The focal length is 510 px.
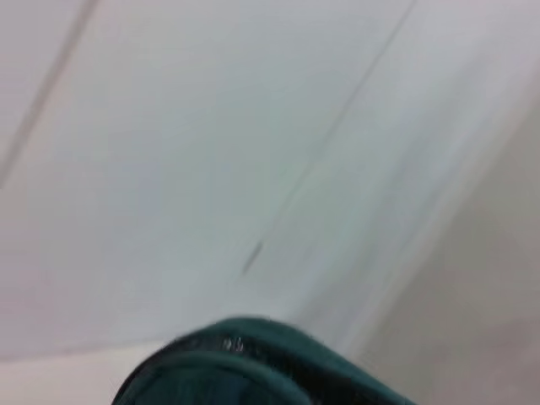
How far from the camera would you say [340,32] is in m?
0.515

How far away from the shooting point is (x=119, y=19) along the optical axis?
33.1 cm

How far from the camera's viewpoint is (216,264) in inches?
23.34

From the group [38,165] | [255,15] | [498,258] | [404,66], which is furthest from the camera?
[498,258]

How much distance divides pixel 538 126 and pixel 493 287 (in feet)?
1.508

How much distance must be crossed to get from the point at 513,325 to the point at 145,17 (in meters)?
1.380

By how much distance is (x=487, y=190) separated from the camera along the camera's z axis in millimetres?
1455

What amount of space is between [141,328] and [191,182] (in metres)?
0.187

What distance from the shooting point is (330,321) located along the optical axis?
1.081 m

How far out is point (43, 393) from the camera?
0.439 m

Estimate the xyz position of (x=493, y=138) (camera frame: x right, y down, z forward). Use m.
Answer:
(0.543, -0.158, 1.233)

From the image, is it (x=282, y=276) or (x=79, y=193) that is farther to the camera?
(x=282, y=276)

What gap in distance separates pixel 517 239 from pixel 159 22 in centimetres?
133.1

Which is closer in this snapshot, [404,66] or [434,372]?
[404,66]

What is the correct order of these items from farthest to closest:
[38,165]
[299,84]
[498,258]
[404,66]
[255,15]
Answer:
[498,258]
[404,66]
[299,84]
[255,15]
[38,165]

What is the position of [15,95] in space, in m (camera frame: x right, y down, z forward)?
(-0.148, -0.065, 0.308)

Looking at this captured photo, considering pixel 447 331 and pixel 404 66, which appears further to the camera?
pixel 447 331

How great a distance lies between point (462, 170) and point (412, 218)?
200mm

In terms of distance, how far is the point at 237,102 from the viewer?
458 mm

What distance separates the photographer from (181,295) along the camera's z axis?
57.7 centimetres

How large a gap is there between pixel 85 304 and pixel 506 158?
129.8 cm

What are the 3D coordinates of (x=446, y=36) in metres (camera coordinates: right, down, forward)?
(0.248, -0.230, 0.708)

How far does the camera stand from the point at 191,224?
51.1 centimetres
